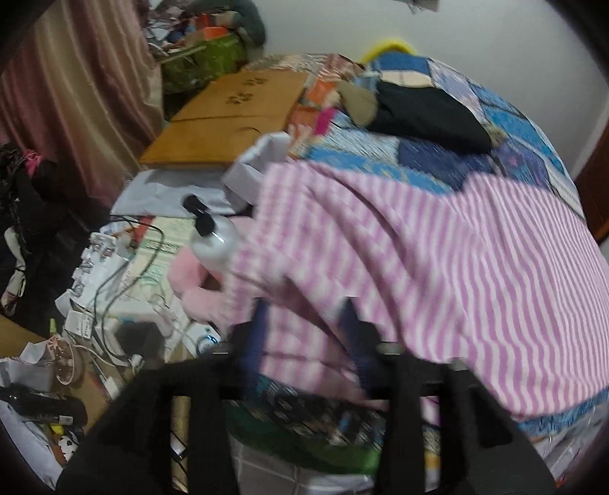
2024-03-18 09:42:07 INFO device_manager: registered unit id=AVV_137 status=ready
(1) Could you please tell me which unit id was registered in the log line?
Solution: AVV_137
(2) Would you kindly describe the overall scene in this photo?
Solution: The photo shows a cluttered room where a large pink and white striped cloth is spread over a pile of patterned fabrics. To the left are papers, cables and assorted small items, with a shiny curtain behind them. A dark gripper is visible at the bottom edge.
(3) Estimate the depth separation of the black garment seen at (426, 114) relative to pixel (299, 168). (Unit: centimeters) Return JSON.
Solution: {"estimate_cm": 14.2}
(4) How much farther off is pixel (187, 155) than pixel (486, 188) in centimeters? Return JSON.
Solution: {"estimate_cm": 18.8}
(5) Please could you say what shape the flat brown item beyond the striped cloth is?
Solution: Roughly rectangular and flat
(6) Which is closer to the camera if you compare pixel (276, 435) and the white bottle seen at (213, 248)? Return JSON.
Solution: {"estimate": "pixel (276, 435)"}
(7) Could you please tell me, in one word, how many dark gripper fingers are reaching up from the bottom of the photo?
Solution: Two
